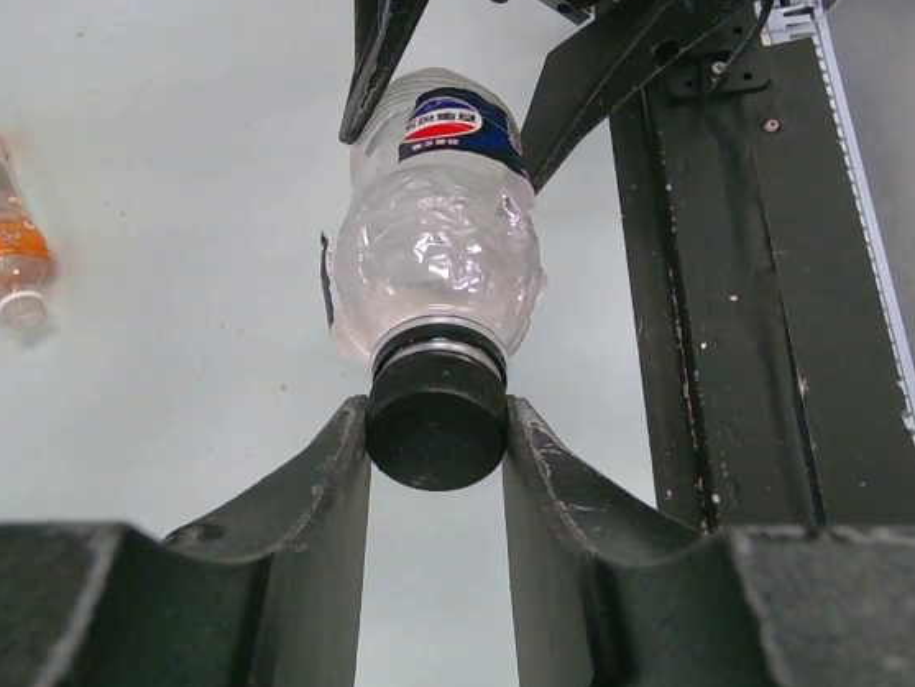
### Drawing a vertical divider line midway between the small white cap near (20,308) and the small round black plastic cap near (436,423), which side of it is the small white cap near (20,308) on, left or right?
A: right B: left
B

### Does the left side of the frame lie nearer to the small white cap near (20,308) than the right side does?
A: yes B: no
A

### A list sorted from nearest to farthest from the camera puts the small white cap near (20,308) before the small round black plastic cap near (436,423). Is that order correct or wrong?
A: correct B: wrong
B

### If you moved straight from the lens to each object at the same pace, which trip, to the small round black plastic cap near (436,423) or the small white cap near (20,308), would be quicker?
A: the small round black plastic cap B: the small white cap
A

